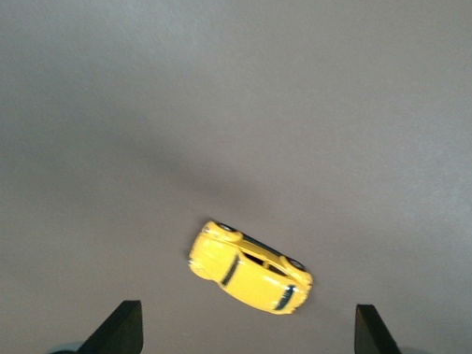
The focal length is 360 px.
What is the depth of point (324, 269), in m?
0.32
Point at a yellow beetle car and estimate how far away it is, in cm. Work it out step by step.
Pixel: (264, 278)
Opposite edges: (195, 242), (305, 300)
Apparent size = √((305 − 195)² + (300 − 242)²) = 124 px
Real size ≈ 10.4 cm
Depth = focal length × real size ÷ apparent size = 360 × 10.4 ÷ 124 = 30.2 cm
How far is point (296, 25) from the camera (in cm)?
28.8
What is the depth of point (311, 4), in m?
0.28
